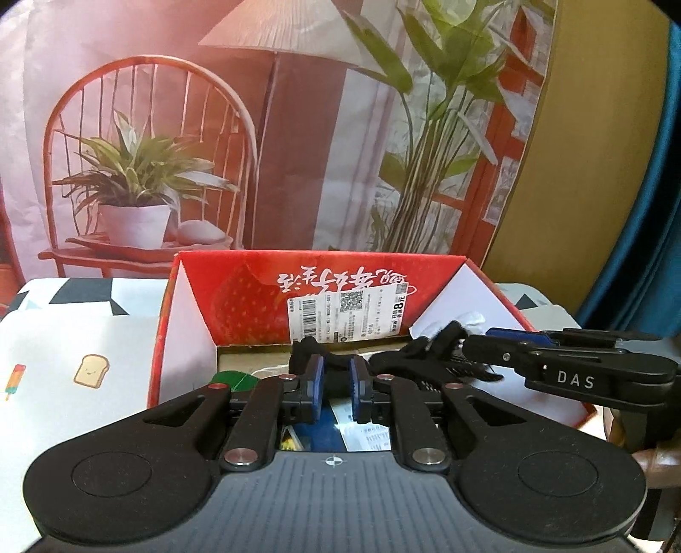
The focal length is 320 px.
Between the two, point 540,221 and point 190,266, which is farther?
point 540,221

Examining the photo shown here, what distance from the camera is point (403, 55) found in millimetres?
396

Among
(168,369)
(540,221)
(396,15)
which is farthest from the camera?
(540,221)

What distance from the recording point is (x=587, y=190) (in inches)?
19.62

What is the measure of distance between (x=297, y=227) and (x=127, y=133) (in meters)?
0.344

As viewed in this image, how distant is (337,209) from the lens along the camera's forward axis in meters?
0.551

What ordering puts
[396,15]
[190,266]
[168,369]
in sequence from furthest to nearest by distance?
[396,15] > [190,266] > [168,369]

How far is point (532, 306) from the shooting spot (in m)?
0.540

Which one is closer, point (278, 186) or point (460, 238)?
point (278, 186)

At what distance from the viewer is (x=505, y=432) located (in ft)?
0.207

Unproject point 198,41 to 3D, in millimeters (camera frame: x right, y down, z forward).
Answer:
(-196, -353, 324)

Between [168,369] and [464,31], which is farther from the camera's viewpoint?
[464,31]

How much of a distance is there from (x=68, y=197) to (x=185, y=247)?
0.257m

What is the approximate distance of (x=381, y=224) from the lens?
585mm

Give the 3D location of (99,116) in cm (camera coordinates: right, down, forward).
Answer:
(-37.1, -26.8, 34.4)

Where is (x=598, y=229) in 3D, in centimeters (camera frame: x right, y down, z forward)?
(58.3, -12.8, 51.9)

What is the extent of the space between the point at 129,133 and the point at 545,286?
895mm

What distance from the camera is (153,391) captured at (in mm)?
146

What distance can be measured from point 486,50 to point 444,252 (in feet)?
1.368

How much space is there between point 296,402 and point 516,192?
67.3cm

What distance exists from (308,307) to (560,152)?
60.1cm

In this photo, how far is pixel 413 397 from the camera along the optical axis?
0.286 ft

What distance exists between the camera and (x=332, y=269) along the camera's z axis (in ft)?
0.987
